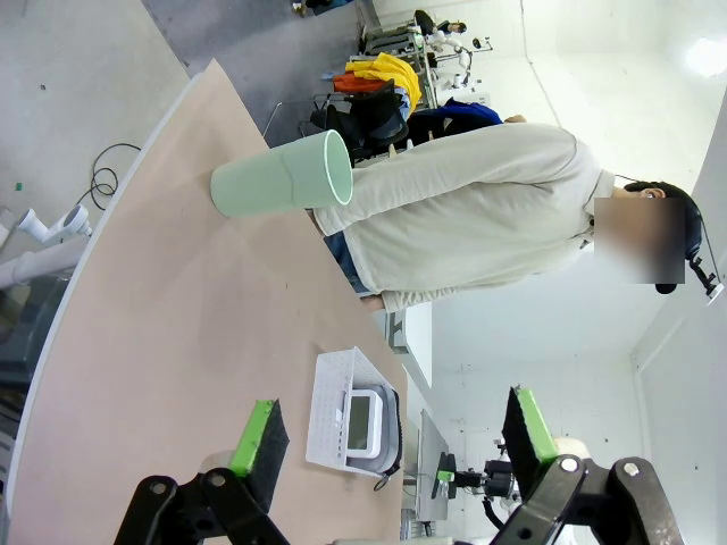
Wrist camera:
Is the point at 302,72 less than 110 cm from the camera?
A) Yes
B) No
B
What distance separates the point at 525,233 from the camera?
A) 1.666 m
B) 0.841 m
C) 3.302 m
B
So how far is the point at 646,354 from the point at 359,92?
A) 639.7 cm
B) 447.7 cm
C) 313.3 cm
C
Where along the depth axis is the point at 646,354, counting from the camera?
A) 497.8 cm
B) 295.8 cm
B
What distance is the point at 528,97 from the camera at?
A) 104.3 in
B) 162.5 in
B
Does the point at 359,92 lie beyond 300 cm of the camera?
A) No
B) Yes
A
